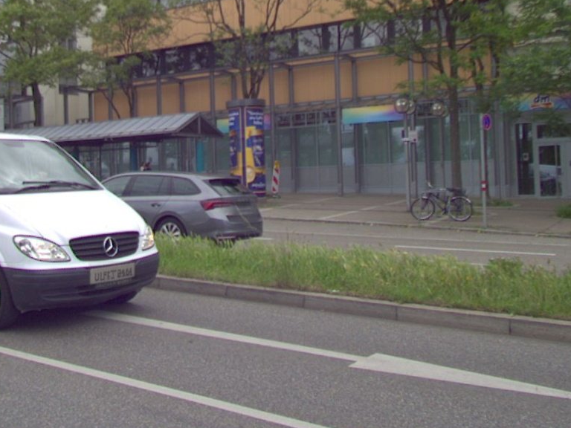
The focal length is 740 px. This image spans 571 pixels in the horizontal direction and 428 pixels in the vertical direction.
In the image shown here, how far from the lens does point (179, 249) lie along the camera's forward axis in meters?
10.1

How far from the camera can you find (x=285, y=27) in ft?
125

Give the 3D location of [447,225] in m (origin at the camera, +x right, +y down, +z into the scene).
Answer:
(4.39, 0.27, 21.72)

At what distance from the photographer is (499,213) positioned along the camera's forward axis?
84.1 feet

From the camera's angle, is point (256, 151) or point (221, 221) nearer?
point (221, 221)

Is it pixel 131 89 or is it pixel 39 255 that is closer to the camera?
pixel 39 255

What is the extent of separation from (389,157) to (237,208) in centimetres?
2514

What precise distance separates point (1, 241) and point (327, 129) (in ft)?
104

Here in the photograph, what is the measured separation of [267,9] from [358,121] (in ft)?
28.4

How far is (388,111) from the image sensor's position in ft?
111

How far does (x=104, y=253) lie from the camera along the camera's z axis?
7754 mm

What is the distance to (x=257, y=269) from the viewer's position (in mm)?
8739

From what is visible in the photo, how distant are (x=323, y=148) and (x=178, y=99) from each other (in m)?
9.01

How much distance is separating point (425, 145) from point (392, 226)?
1389 cm

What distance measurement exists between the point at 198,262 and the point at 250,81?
25200 mm

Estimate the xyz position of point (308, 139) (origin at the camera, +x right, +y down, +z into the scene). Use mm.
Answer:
(1120, -3702, 38193)

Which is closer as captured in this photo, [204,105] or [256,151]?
[256,151]

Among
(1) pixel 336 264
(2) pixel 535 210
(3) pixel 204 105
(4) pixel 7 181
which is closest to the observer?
(4) pixel 7 181

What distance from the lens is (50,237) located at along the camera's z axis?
7.15 m

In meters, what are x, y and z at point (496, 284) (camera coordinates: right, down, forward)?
(2.03, 0.66, 7.88)

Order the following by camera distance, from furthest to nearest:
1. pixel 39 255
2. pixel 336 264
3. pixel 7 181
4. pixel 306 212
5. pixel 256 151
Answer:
1. pixel 256 151
2. pixel 306 212
3. pixel 336 264
4. pixel 7 181
5. pixel 39 255

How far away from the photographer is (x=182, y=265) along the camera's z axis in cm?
901

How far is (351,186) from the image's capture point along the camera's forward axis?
37362mm
